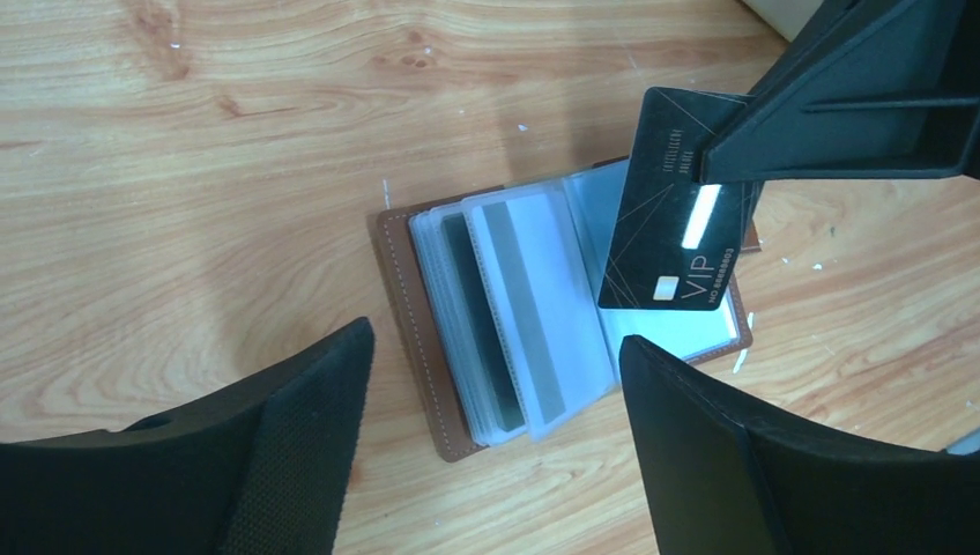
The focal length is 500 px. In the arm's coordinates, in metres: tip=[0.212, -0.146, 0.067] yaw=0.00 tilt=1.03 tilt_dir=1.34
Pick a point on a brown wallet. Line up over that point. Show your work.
Brown wallet: pixel (396, 249)
Where the gripper would land: (455, 343)
Error right in the picture: about -0.023 m
Error up in the picture: about 0.036 m
Picture right, in the arm's axes = (cos(yaw), sin(yaw)) = (cos(0.00), sin(0.00)) = (1.000, 0.000)
Picture up, in the arm's axes = (-sin(yaw), cos(yaw)) = (0.000, 1.000)
Move = error right * picture right + error up * picture up = -0.023 * (1.000, 0.000) + 0.036 * (0.000, 1.000) = (-0.023, 0.036) m
Goal = tip + move = (0.212, -0.146) + (-0.023, 0.036) = (0.189, -0.110) m
Length of the move = sqrt((-0.023)^2 + 0.036^2) = 0.043 m
Lined up before moving (within 0.02 m)? 0.043 >= 0.02, so no
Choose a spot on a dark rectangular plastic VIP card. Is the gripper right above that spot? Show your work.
Dark rectangular plastic VIP card: pixel (682, 224)
Where the gripper would land: (455, 343)
Error right in the picture: about 0.075 m
Error up in the picture: about 0.045 m
Picture right, in the arm's axes = (cos(yaw), sin(yaw)) = (cos(0.00), sin(0.00)) = (1.000, 0.000)
Picture up, in the arm's axes = (-sin(yaw), cos(yaw)) = (0.000, 1.000)
Move = error right * picture right + error up * picture up = 0.075 * (1.000, 0.000) + 0.045 * (0.000, 1.000) = (0.075, 0.045) m
Goal = tip + move = (0.212, -0.146) + (0.075, 0.045) = (0.287, -0.101) m
Length of the move = sqrt(0.075^2 + 0.045^2) = 0.087 m
Lined up (within 0.02 m)? 0.087 >= 0.02, so no
